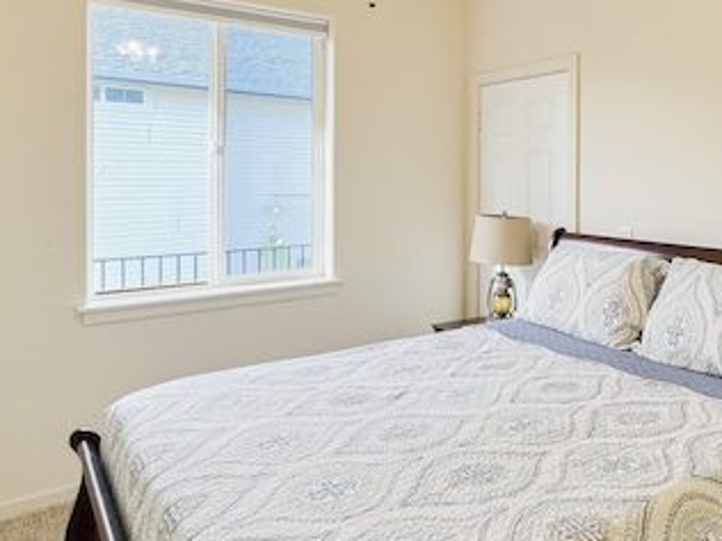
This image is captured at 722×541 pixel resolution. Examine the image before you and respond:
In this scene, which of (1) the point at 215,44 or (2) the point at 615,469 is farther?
(1) the point at 215,44

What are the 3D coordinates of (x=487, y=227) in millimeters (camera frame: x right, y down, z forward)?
(705, -240, 3321)

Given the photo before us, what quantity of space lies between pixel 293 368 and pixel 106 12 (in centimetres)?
198

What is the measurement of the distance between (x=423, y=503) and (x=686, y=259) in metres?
1.61

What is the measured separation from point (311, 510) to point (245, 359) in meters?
2.17

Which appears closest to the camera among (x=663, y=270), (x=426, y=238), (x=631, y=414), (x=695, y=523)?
(x=695, y=523)

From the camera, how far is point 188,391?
2.15 m

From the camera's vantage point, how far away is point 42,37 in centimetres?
293

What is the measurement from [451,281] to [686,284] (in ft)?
6.50

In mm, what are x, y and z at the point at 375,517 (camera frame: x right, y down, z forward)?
(49, 493, 1358)

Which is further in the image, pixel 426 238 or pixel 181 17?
pixel 426 238

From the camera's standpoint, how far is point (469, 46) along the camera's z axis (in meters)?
3.86

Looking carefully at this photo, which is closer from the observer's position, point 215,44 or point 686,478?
point 686,478

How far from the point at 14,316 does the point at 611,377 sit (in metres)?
2.47

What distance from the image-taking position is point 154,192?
3328 millimetres

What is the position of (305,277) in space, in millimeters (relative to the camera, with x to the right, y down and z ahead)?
(-270, 20, 3709)

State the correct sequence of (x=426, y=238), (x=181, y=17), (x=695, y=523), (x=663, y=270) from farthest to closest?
1. (x=426, y=238)
2. (x=181, y=17)
3. (x=663, y=270)
4. (x=695, y=523)

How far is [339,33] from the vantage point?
11.5 ft

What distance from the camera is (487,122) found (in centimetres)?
374

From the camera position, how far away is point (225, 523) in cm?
139

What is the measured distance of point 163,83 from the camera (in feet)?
10.7

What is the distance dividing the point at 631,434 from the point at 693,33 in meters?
1.84

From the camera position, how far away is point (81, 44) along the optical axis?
3.00 meters
